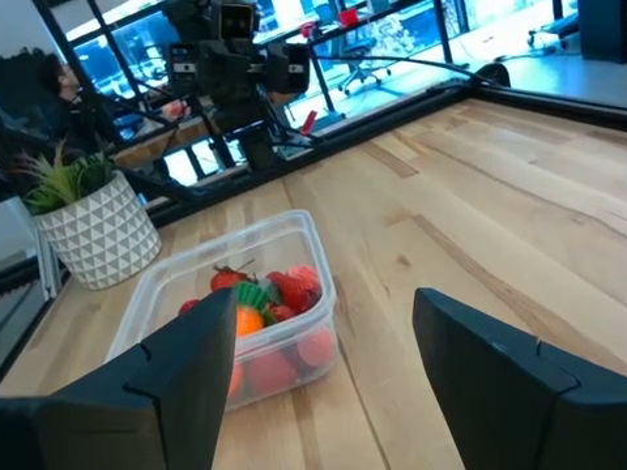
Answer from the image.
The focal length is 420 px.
Q: So how far away from us is point (28, 37) in this picture? Measure in inches.
A: 100.1
Q: please estimate depth for point (601, 141)
Measure in inches.
A: 18.0
Q: What's the distance to point (465, 28) from the camera position? Measure in inches.
A: 161.2
